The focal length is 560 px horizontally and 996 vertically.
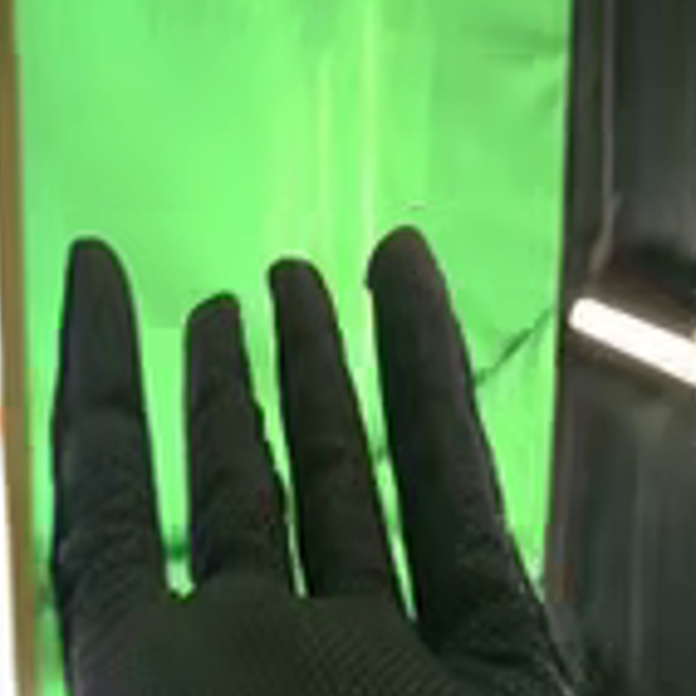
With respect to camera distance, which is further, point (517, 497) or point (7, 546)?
point (517, 497)

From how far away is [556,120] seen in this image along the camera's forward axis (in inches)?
57.88

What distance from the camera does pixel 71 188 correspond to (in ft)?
3.794

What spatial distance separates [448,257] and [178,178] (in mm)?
682

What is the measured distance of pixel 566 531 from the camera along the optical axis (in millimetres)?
2599

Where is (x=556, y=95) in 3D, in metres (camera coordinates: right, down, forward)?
(0.540, -0.372, 1.467)

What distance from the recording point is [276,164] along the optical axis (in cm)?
128.9

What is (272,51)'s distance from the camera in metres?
1.267

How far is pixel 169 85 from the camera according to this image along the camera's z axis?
119.8 centimetres

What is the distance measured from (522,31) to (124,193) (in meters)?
1.018

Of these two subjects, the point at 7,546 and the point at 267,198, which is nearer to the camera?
the point at 7,546

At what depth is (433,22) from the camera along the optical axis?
1402mm

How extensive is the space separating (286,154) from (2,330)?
38.05 inches

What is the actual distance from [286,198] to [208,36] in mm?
275

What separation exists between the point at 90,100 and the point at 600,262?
199.6 centimetres

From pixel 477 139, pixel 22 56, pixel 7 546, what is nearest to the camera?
pixel 7 546

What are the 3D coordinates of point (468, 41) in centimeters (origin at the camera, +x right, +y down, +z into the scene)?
(30.5, -44.3, 142.4)

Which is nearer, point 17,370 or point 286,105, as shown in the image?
point 17,370

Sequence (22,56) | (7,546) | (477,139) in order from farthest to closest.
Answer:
(477,139)
(22,56)
(7,546)

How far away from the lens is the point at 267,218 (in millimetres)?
1289

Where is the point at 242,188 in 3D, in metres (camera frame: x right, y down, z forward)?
(-0.247, -0.208, 1.264)

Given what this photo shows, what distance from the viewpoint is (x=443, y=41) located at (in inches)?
55.54

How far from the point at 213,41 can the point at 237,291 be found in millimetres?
327
